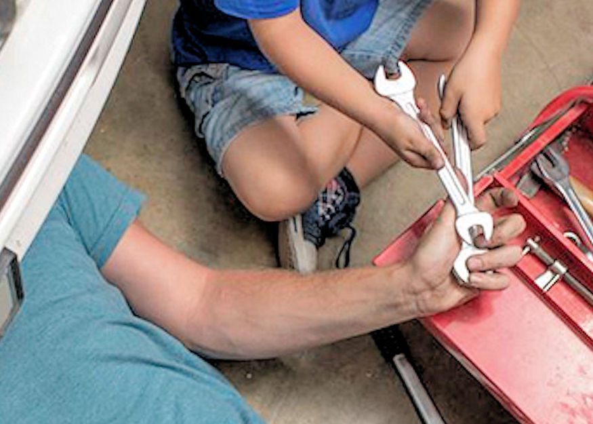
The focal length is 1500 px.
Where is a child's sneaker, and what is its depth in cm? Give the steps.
Position in the image: (320, 225)
Opposite edges: (284, 267), (355, 182)
Apparent size = √((355 - 284)² + (267 - 182)²) = 111 px
Physical size ≈ 13.5 cm
Depth = focal length × physical size / apparent size = 1500 × 13.5 / 111 = 182.4 cm
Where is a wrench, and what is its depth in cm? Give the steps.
Position in the image: (467, 173)
Opposite edges: (442, 75), (467, 283)
Apparent size = √((467 - 442)² + (283 - 75)²) = 209 px
Physical size ≈ 22.2 cm
Depth = focal length × physical size / apparent size = 1500 × 22.2 / 209 = 159.3 cm
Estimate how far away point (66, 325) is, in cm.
135.6
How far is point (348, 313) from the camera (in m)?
1.58
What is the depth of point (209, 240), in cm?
186.8
